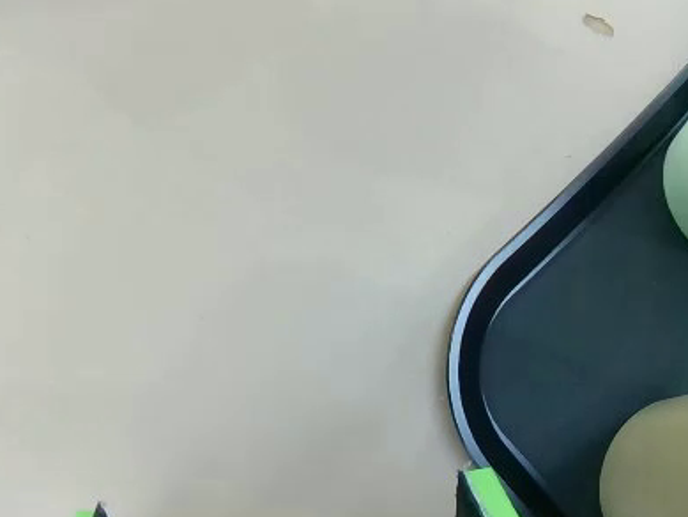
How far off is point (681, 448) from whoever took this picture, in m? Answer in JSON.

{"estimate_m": 0.173}

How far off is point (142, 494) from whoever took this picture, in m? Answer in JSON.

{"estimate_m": 0.234}

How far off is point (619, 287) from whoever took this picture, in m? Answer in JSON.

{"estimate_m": 0.244}

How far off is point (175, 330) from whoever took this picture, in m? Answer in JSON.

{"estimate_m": 0.247}

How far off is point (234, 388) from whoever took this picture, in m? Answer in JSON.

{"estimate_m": 0.242}

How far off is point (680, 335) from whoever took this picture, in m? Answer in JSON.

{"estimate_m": 0.240}

